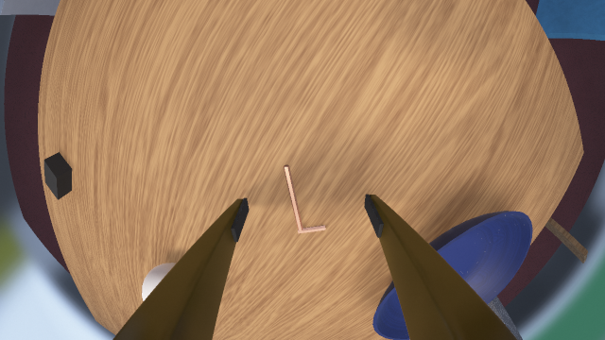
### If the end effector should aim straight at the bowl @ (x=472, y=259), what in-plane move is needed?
right: 6.2 inches and down: 2.7 inches

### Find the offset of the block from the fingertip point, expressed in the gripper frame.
left: 9.1 inches, up: 0.7 inches and back: 0.2 inches

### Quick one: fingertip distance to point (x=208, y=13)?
~4.8 inches

